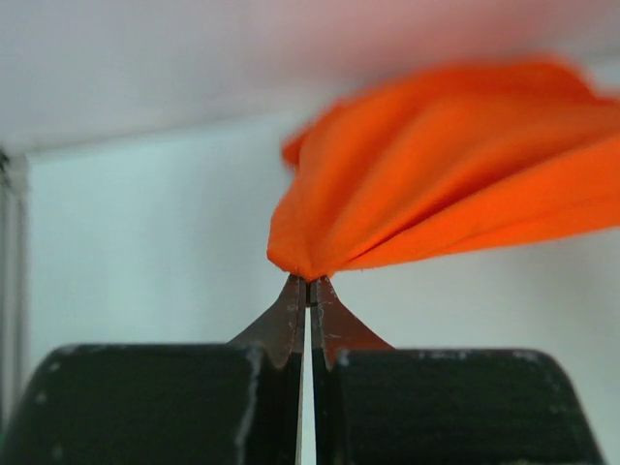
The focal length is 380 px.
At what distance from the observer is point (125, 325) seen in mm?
376

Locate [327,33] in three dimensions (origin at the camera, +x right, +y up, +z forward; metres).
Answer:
(0.015, 0.213, 0.397)

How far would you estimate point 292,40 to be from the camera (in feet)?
1.301

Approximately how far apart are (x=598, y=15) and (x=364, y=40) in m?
0.284

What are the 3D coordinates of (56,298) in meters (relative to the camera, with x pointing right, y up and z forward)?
(-0.261, -0.064, 0.381)

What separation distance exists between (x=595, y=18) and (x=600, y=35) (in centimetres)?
3.6

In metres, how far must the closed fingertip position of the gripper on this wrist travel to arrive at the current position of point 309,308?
0.043

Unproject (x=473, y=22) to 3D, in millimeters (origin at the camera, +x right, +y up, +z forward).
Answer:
(180, 240, 422)

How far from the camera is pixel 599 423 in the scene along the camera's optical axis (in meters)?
0.362

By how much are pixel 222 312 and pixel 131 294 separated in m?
0.096

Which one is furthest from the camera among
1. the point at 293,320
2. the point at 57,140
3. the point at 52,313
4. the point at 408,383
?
the point at 57,140

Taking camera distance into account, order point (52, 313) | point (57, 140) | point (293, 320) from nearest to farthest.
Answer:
point (293, 320)
point (52, 313)
point (57, 140)

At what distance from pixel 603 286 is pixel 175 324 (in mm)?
449

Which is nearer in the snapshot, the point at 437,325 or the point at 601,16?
the point at 437,325

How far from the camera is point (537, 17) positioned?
0.429m

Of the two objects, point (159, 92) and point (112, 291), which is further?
point (159, 92)

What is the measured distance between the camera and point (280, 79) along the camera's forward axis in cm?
44.6

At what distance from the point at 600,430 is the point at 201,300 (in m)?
0.408

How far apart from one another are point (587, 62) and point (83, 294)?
65.8cm

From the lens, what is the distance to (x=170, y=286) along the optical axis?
387 millimetres

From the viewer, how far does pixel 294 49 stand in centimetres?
41.0

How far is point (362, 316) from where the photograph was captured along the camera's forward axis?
1.263 feet

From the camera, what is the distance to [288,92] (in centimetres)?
45.3

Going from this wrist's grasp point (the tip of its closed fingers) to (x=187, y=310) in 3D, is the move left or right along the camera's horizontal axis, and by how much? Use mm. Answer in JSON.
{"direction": "left", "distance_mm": 126}

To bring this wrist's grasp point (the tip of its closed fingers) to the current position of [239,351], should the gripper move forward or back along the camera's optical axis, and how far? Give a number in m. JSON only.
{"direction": "back", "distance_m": 0.114}

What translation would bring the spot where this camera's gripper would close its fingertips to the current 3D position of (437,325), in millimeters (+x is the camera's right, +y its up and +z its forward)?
(128, -74, 235)

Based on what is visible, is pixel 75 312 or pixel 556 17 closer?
pixel 75 312
